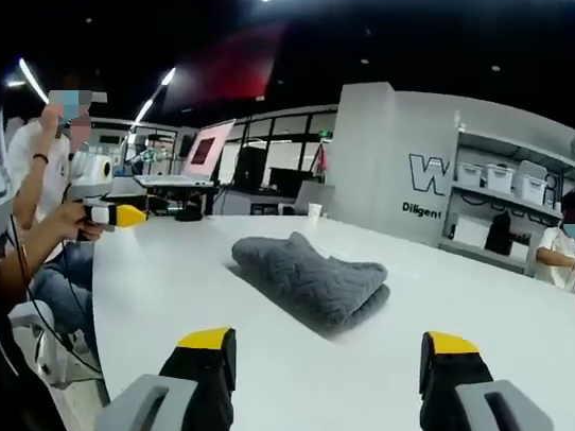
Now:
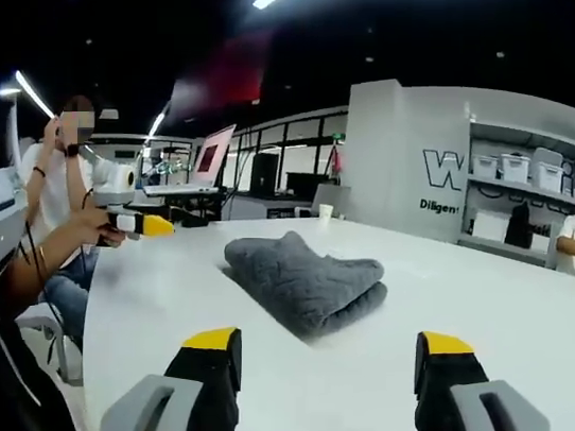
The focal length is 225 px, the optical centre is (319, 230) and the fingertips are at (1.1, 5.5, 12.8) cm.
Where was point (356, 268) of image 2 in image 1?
[364, 270]
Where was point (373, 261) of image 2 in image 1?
[378, 265]
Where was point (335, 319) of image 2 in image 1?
[352, 318]
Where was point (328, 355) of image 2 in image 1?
[338, 354]
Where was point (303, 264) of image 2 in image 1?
[318, 266]
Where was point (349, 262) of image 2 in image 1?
[356, 265]
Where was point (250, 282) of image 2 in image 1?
[265, 283]
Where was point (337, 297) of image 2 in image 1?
[356, 298]
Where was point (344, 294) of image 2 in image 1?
[360, 295]
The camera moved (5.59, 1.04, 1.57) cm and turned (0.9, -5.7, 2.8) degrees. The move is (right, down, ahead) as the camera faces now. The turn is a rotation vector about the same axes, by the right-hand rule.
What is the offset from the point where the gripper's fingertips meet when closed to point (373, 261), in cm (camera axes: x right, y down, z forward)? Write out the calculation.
Same point in image 1: (378, 265)
Lens distortion: small
Without the rotation = (378, 265) rotated by (-0.9, 5.7, -2.8) degrees = (405, 266)
Disparity in x = 405 − 373 = 32 px
Pixels from centre = 405 − 319 = 86 px
Depth = (focal length × move right − pixels from centre × move ahead) / disparity = (225 × 5.59 − 86 × 1.57) / 32 = (1257.75 − 135.02) / 32 = 1122.73 / 32 = 35.1 cm
Right of the camera ≈ 8.7 cm
Down from the camera ≈ 5.0 cm
Offset = (right, down, depth) − fingertips = (8.7, 5.0, 35.1) − (1.1, 5.5, 12.8) = (7.6, -0.5, 22.3) cm
Would the fingertips close on that exact spot? no
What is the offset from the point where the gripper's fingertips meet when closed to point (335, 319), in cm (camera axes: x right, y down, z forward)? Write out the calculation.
Same point in image 1: (352, 318)
Lens distortion: small
Without the rotation = (352, 318) rotated by (-0.9, 5.7, -2.8) degrees = (380, 322)
Disparity in x = 380 − 335 = 45 px
Pixels from centre = 380 − 319 = 61 px
Depth = (focal length × move right − pixels from centre × move ahead) / disparity = (225 × 5.59 − 61 × 1.57) / 45 = (1257.75 − 95.77) / 45 = 1161.98 / 45 = 25.8 cm
Right of the camera ≈ 2.0 cm
Down from the camera ≈ 10.8 cm
Offset = (right, down, depth) − fingertips = (2.0, 10.8, 25.8) − (1.1, 5.5, 12.8) = (0.9, 5.3, 13.0) cm
Would the fingertips close on that exact spot? no
